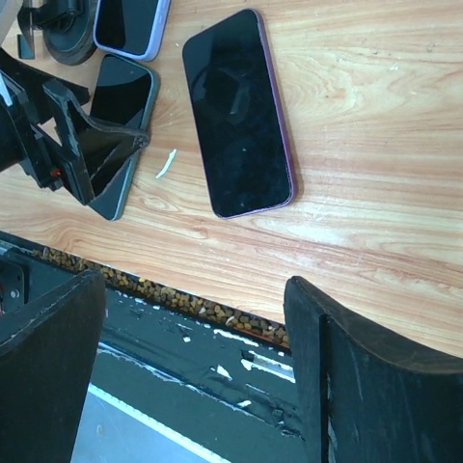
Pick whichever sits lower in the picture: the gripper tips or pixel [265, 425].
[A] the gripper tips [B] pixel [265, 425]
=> B
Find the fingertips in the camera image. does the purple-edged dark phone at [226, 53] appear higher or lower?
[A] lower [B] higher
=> B
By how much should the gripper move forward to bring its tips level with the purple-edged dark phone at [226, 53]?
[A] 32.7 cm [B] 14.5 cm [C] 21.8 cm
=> C
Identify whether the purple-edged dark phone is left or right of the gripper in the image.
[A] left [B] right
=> B
